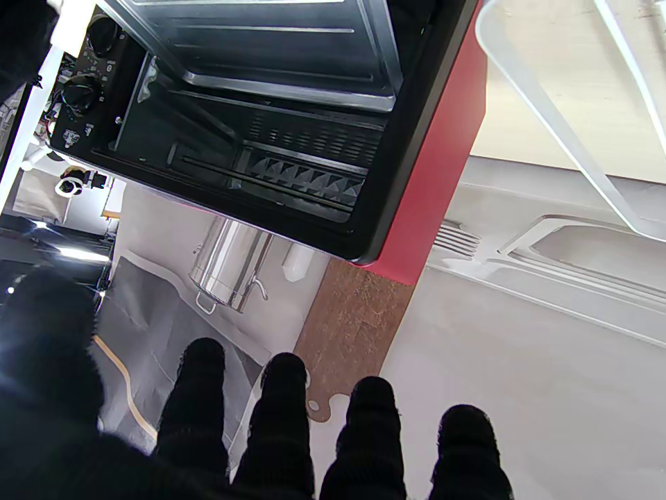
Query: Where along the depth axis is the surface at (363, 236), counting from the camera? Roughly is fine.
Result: about 197 mm
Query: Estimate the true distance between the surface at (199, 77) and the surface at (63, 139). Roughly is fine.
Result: about 138 mm
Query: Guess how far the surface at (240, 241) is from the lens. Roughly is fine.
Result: about 742 mm
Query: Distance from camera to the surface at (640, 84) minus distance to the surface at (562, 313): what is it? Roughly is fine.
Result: about -225 mm
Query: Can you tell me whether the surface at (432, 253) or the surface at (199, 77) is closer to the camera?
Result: the surface at (199, 77)
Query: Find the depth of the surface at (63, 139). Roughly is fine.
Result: about 308 mm
